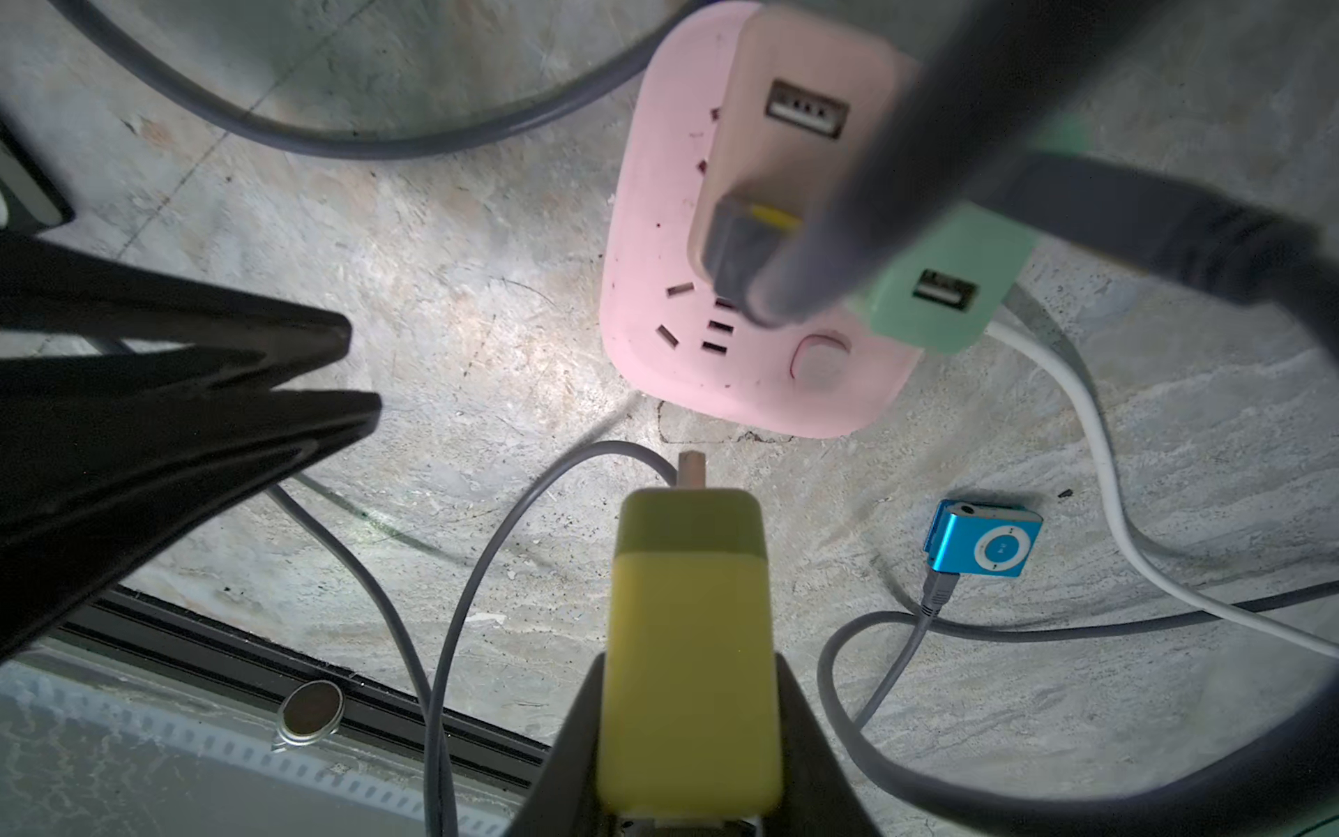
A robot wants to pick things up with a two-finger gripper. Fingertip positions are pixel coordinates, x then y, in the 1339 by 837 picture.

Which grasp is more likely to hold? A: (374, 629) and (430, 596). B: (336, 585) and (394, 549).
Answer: A

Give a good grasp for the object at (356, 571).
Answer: [[374, 614], [410, 591]]

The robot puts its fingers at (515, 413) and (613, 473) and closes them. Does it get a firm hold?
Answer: No

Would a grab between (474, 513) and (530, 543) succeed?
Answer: Yes

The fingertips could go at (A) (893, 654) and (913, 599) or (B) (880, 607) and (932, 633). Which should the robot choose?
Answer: B

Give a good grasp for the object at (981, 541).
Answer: [[870, 582], [978, 592]]

